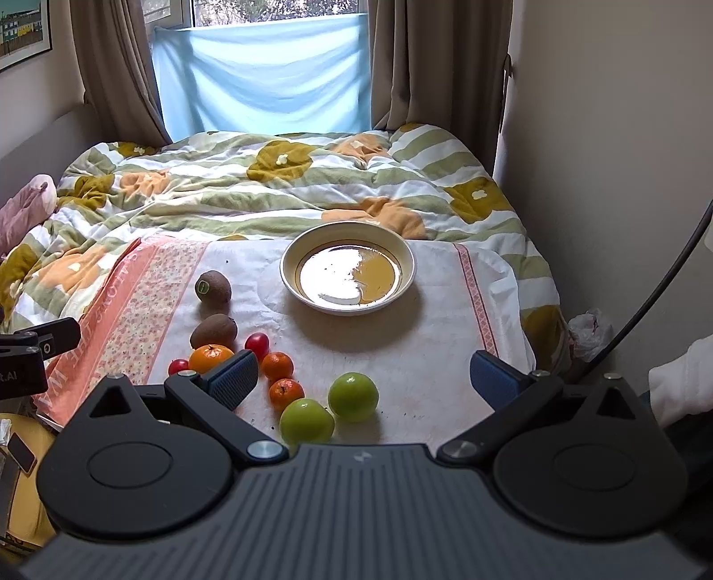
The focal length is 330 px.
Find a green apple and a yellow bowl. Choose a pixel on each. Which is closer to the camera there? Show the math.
Green apple: pixel (352, 397), depth ≈ 32.2 cm
Yellow bowl: pixel (372, 238), depth ≈ 55.5 cm
Comparison: 32.2 < 55.5
Closer to the camera: green apple
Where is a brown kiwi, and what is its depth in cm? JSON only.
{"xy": [219, 329], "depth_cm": 39.3}
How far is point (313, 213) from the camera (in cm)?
92.2
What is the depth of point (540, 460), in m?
0.05
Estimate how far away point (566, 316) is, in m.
0.94
